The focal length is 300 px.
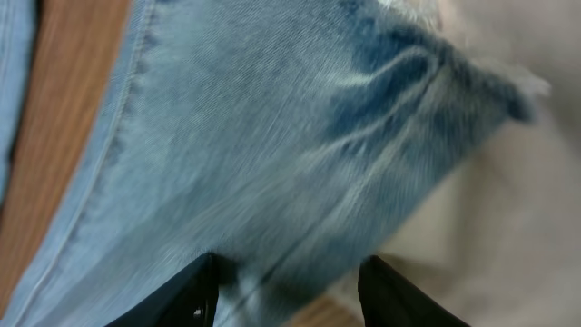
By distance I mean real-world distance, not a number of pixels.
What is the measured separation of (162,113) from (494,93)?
128 millimetres

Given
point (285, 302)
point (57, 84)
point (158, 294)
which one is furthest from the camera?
point (57, 84)

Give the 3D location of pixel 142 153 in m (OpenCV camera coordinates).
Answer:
(-0.073, -0.005, 0.148)

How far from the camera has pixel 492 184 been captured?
8.5cm

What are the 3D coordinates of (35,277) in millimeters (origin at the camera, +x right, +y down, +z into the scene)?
(-208, 95, 240)

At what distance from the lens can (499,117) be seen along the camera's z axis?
0.258 feet

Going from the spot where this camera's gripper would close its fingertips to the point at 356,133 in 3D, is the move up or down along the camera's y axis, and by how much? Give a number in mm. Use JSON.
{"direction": "up", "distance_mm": 44}

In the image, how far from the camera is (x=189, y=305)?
7.1 centimetres

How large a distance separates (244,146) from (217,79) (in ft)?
0.095

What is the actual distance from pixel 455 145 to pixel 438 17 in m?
0.036

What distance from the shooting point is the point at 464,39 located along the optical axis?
75 mm

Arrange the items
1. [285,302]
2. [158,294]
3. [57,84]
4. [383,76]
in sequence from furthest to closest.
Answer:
[57,84]
[285,302]
[383,76]
[158,294]

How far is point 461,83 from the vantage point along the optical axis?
0.260 ft

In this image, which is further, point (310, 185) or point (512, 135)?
point (310, 185)

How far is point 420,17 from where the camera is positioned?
3.16 inches

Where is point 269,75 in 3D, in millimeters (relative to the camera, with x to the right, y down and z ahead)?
(-7, -31, 107)

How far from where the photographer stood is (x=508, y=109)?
7.7cm

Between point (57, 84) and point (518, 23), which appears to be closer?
point (518, 23)

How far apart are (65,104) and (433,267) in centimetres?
21.8

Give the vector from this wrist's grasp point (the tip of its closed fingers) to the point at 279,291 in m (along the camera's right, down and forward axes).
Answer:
(-0.003, 0.017, 0.024)

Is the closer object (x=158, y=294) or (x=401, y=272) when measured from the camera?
(x=158, y=294)

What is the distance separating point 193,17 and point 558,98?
0.395 feet

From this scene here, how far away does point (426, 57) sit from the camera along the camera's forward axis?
81mm

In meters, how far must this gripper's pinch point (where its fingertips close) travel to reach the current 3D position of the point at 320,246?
0.019

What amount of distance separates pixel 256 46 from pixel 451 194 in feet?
0.269

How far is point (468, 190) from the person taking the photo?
8.8 centimetres

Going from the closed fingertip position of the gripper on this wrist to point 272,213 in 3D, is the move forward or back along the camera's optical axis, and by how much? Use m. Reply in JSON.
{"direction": "forward", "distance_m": 0.021}
